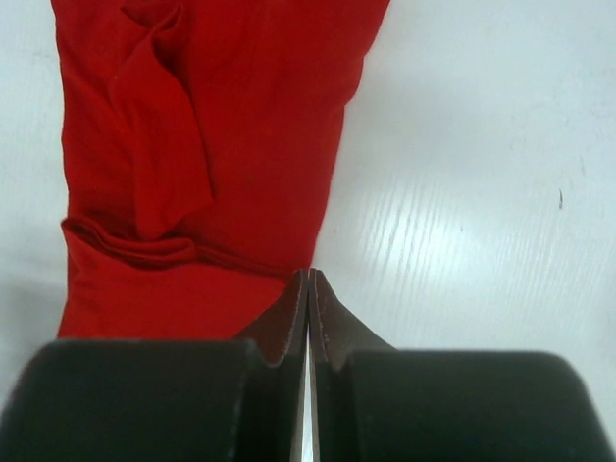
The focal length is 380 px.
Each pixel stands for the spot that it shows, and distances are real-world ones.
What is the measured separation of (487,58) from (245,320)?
0.848ft

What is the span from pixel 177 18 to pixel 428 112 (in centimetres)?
18.5

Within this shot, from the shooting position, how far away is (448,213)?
0.918 feet

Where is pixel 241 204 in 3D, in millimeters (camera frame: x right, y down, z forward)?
(-49, -20, 284)

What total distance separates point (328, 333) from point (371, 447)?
5.6 centimetres

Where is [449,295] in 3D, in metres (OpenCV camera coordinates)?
(0.107, 0.049, 0.288)

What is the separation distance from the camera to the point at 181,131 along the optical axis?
0.909 feet

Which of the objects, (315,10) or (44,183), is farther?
(44,183)

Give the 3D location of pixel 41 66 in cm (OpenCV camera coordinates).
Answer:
(-20.3, -12.6, 29.3)

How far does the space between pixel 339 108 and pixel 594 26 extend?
18.2cm

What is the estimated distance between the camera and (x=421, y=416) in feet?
0.099

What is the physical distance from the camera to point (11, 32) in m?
0.291

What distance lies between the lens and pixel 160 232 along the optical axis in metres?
0.288

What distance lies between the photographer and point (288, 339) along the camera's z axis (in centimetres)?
8.0

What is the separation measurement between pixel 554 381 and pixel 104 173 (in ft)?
1.039

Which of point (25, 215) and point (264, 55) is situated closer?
point (264, 55)

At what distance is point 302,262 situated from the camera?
0.289 meters

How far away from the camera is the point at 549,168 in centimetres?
27.3

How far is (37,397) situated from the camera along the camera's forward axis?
31 mm

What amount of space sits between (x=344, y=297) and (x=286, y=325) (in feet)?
0.706
